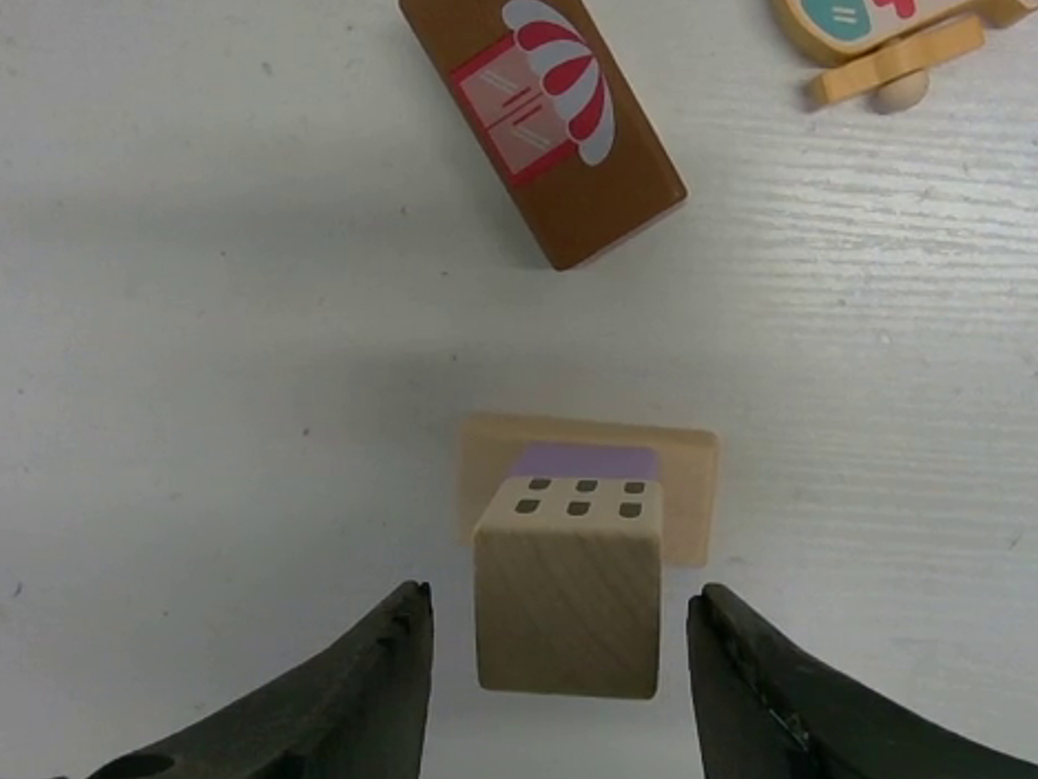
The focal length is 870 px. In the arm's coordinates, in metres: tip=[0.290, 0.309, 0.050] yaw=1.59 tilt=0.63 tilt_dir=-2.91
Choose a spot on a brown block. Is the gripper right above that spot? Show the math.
Brown block: pixel (503, 25)
Spot straight below the gripper: (559, 600)
Error right in the image: about -0.014 m
Error up in the image: about 0.099 m
Image right, in the arm's axes = (cos(yaw), sin(yaw)) = (cos(1.59), sin(1.59)) = (-0.019, 1.000)
Image up, in the arm's axes = (-sin(yaw), cos(yaw)) = (-1.000, -0.019)
Move = error right * image right + error up * image up = -0.014 * (-0.019, 1.000) + 0.099 * (-1.000, -0.019) = (-0.099, -0.016) m
Goal = tip + move = (0.290, 0.309) + (-0.099, -0.016) = (0.191, 0.293) m
Length of the move = sqrt((-0.099)^2 + (-0.016)^2) = 0.100 m
Lined up (within 0.02 m)? 0.100 >= 0.02, so no
